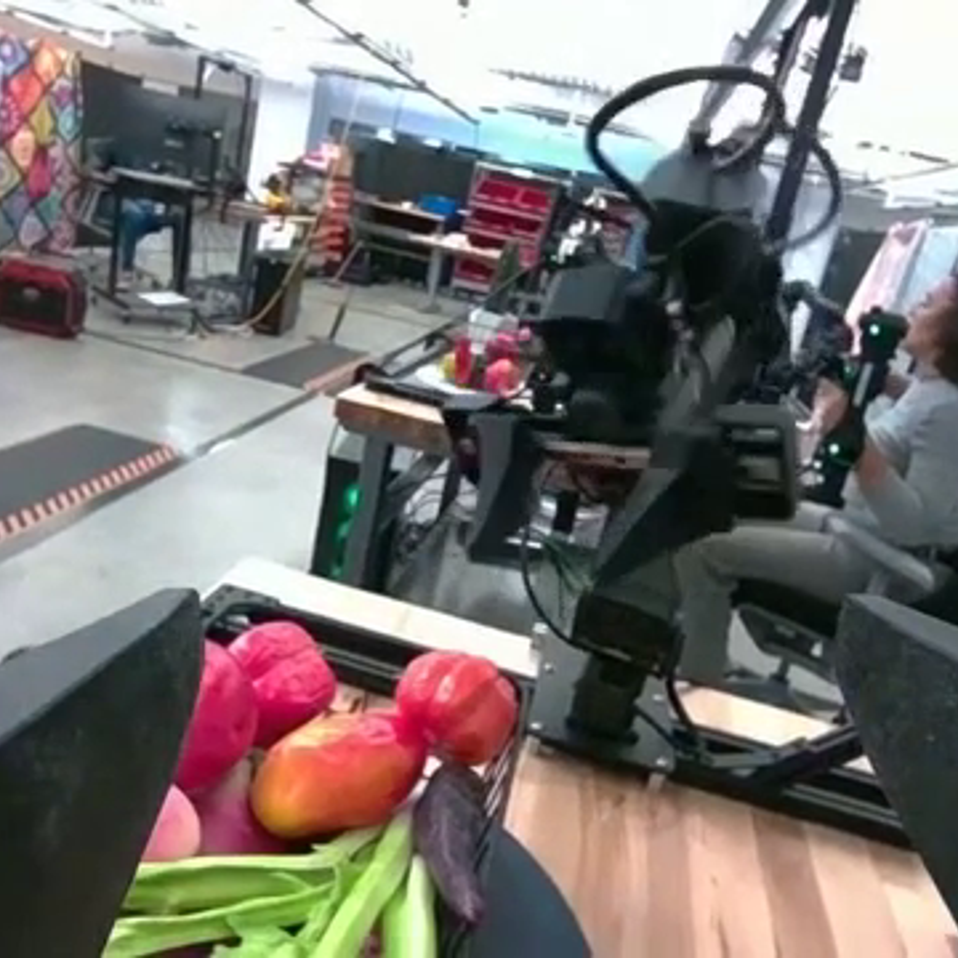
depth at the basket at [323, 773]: 0.47m
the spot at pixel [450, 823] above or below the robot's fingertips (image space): below
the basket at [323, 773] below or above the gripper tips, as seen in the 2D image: below
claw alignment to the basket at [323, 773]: left: 0.09m / down: 0.25m
